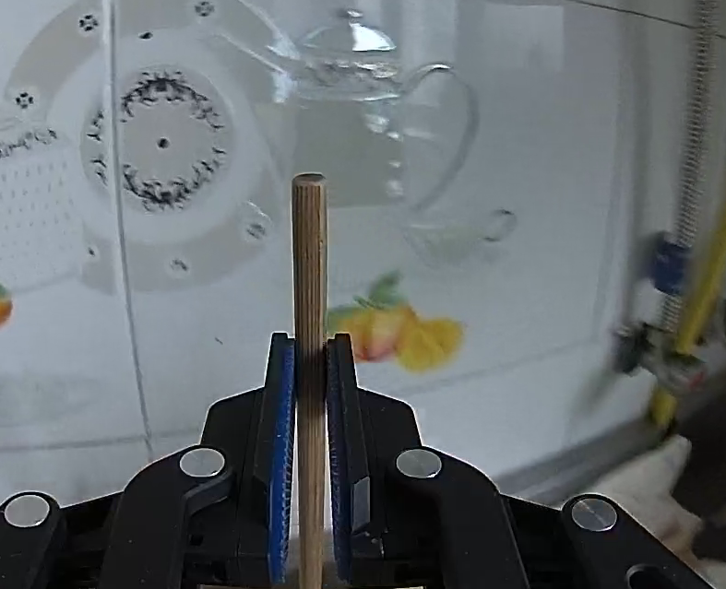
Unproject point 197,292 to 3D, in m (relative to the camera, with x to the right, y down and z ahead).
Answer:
(-0.084, 0.000, 0.282)

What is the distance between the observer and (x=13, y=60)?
0.203 meters

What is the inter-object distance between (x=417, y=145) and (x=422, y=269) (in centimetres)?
7.4

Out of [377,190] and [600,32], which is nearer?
[377,190]

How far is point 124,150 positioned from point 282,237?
0.092 meters

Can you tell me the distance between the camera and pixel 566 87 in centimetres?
33.2

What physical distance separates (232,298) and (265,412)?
0.659ft

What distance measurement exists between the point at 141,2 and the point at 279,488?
226 mm

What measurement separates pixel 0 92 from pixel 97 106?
1.88 inches

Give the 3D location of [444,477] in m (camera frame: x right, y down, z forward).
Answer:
(0.012, 0.028, 0.082)

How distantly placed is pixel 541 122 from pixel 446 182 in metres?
0.078

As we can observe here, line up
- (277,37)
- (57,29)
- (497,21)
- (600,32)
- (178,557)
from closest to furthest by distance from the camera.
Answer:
(178,557), (57,29), (277,37), (497,21), (600,32)

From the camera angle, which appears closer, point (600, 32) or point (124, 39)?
point (124, 39)

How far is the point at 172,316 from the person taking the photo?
28.1cm

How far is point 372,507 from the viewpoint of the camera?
80 millimetres

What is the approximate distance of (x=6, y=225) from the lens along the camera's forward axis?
0.229 m

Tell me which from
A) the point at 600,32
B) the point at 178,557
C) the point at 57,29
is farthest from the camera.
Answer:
the point at 600,32

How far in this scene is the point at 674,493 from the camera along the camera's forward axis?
54.7cm

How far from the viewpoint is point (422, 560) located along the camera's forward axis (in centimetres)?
7.3

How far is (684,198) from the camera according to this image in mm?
371

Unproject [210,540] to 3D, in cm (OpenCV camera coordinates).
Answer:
(-2.0, 3.5, 7.3)

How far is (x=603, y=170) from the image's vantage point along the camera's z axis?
0.370m

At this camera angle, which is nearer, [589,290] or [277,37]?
[277,37]
